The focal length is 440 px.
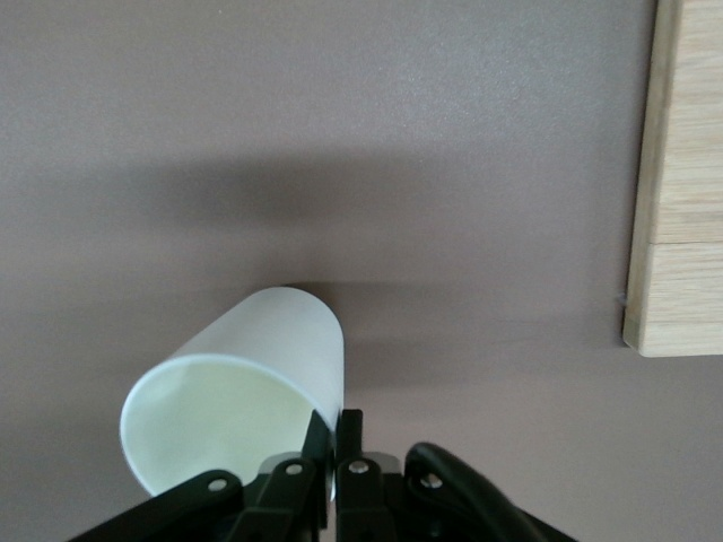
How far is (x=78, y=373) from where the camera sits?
227 mm

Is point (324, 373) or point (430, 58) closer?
point (324, 373)

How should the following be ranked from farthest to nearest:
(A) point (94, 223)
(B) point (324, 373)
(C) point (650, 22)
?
(A) point (94, 223), (C) point (650, 22), (B) point (324, 373)

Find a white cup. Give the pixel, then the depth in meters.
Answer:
(243,384), 0.201 meters

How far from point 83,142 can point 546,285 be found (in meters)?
0.221

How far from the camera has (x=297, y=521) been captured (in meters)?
0.096

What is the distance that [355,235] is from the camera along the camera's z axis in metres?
0.202

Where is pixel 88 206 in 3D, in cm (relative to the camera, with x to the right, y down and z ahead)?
(-12.8, -3.1, 20.1)

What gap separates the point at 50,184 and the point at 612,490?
326 mm

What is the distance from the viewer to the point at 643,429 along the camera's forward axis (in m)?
0.227

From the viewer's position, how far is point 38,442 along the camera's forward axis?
240mm

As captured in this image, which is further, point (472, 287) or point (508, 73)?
point (472, 287)

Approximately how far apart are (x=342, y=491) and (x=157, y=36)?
0.187m

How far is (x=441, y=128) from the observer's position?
7.39 inches

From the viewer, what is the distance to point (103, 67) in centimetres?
18.4

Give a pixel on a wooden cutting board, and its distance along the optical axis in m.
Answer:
(684,169), 0.177 m

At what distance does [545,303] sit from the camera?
0.209 metres

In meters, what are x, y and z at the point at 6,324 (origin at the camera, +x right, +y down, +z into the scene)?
(-0.182, 0.026, 0.220)

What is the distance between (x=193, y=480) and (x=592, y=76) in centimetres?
20.5
